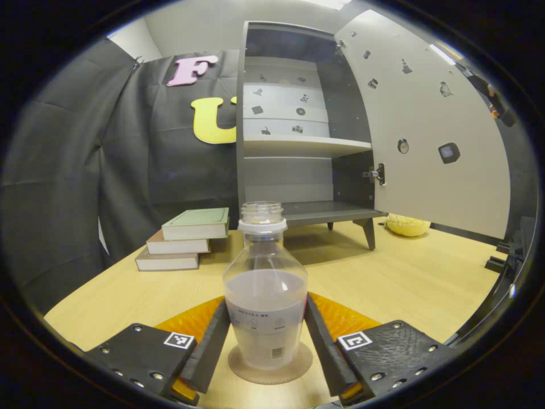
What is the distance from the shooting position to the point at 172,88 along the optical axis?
2.366 ft

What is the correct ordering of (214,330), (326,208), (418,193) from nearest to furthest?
(214,330) → (418,193) → (326,208)

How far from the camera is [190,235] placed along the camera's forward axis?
0.44 m

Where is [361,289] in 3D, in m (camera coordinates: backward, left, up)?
(-0.301, -0.185, -0.198)

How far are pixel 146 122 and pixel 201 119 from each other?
0.32m

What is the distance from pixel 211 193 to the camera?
823 mm

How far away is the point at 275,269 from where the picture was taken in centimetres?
11.0

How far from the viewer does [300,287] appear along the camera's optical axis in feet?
0.35

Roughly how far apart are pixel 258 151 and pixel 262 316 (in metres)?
0.51

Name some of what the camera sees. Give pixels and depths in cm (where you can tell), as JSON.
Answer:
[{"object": "uncapped bottle", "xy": [265, 301], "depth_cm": 9.8}, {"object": "cabinet", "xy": [297, 131], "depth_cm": 68.5}, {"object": "coaster", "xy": [271, 369]}]

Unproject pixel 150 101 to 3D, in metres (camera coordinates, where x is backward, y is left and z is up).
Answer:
(-0.685, 0.683, 0.665)

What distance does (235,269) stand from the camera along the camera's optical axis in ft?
0.38

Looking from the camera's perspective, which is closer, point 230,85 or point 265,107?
point 265,107

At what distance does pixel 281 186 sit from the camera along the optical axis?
0.69 m

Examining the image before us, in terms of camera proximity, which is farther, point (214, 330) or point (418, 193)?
point (418, 193)

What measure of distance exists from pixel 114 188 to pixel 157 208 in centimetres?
28.9

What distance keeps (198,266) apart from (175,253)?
7.5 cm

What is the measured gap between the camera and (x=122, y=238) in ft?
2.29
